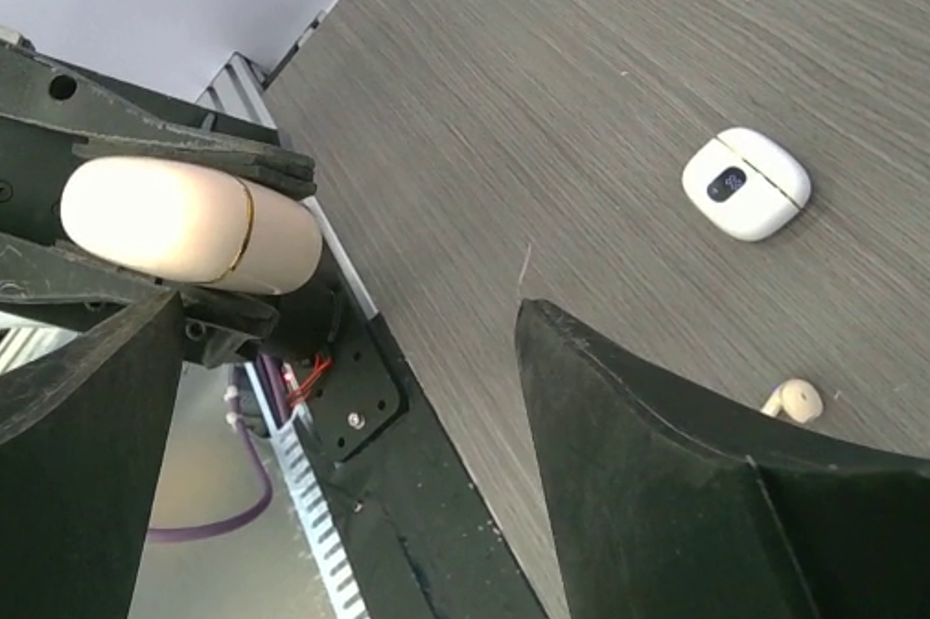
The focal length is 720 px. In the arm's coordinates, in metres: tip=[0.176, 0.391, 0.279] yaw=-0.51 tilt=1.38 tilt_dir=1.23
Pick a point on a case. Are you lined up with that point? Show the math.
Case: pixel (188, 225)
Spot straight below the gripper: (727, 454)
Error right in the picture: about -0.008 m
Error up in the picture: about 0.009 m
Picture right, in the arm's axes = (cos(yaw), sin(yaw)) = (cos(-0.51), sin(-0.51)) = (0.873, -0.488)
Picture up, in the arm's axes = (-sin(yaw), cos(yaw)) = (0.488, 0.873)
Move = error right * picture right + error up * picture up = -0.008 * (0.873, -0.488) + 0.009 * (0.488, 0.873) = (-0.003, 0.012) m
Target = tip + move = (0.176, 0.391) + (-0.003, 0.012) = (0.173, 0.403) m
Length of the move = sqrt((-0.003)^2 + 0.012^2) = 0.012 m
Lined up (within 0.02 m)? 0.012 < 0.02, so yes
